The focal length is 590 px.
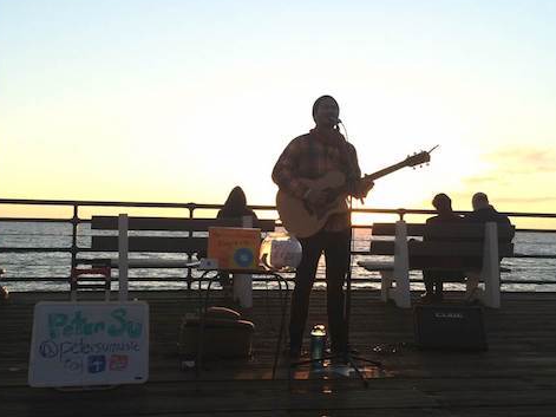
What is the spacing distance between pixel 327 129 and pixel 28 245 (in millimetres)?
73142

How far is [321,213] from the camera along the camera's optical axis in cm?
422

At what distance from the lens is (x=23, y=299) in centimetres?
728

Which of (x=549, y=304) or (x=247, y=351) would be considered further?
(x=549, y=304)

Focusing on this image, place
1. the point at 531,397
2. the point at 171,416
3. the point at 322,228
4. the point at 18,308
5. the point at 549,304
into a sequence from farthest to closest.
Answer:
1. the point at 549,304
2. the point at 18,308
3. the point at 322,228
4. the point at 531,397
5. the point at 171,416

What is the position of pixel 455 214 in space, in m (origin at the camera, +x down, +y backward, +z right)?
(0.09, -8.21, 2.42)

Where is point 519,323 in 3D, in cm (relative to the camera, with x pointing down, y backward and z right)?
(123, -643, 260)

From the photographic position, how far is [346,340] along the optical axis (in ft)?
14.1

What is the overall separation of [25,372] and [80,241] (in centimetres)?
476

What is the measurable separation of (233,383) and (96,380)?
828 mm

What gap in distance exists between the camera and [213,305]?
7.18 meters

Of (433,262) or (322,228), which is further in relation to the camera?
(433,262)

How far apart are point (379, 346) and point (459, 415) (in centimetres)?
191

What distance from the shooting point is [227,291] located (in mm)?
7621

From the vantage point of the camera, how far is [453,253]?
7331 mm

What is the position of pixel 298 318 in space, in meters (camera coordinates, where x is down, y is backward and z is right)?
(0.83, -4.46, 0.15)

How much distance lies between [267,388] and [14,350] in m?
2.11

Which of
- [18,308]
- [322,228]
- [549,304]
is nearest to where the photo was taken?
[322,228]

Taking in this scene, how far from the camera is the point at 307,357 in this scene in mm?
4492

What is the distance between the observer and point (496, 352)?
4867mm

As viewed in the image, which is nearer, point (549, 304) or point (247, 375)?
point (247, 375)

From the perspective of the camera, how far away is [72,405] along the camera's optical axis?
3044 mm

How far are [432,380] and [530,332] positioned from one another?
249 centimetres
